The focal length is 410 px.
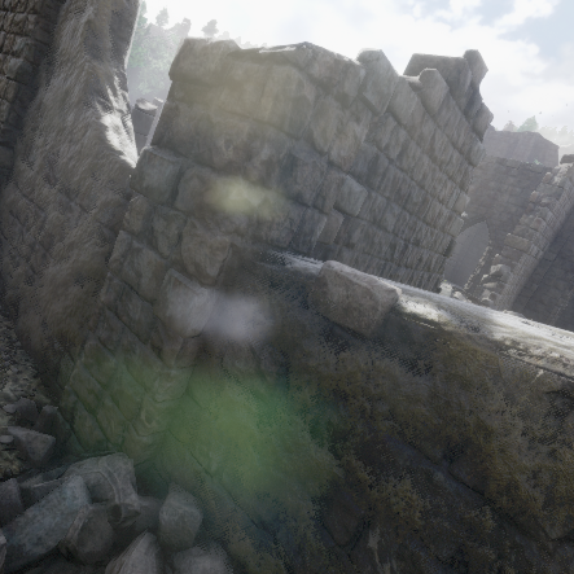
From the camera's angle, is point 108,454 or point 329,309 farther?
point 108,454

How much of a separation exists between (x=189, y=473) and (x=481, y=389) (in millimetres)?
2378

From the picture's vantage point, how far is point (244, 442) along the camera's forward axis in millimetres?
3252

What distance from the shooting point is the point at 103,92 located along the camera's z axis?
17.0 ft

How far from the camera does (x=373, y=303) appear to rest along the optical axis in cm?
281

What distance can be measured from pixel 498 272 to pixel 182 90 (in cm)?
1434

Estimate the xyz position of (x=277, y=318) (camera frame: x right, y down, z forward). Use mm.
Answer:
(-84, 222, 3166)

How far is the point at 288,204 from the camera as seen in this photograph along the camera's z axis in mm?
3529

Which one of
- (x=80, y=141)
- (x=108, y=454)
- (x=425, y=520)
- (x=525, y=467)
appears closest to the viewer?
(x=525, y=467)

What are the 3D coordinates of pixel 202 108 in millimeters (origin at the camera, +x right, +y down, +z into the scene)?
(-709, -1503, 3290)

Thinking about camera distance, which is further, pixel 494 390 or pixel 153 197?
pixel 153 197

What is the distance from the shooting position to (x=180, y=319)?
3291mm

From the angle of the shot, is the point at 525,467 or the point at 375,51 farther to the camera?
the point at 375,51

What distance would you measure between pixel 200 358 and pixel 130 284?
0.97 meters

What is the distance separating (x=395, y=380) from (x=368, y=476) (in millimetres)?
668

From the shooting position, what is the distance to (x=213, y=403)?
3.45 m

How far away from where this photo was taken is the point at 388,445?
9.19 ft

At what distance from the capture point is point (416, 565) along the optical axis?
258cm

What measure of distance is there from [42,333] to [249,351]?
11.4ft

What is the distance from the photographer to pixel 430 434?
2.59 metres

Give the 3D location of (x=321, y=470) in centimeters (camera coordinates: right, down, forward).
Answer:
(21, 119, 289)

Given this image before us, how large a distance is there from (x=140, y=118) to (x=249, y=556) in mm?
9118

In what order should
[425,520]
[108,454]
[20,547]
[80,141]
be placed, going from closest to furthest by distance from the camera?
1. [425,520]
2. [20,547]
3. [108,454]
4. [80,141]
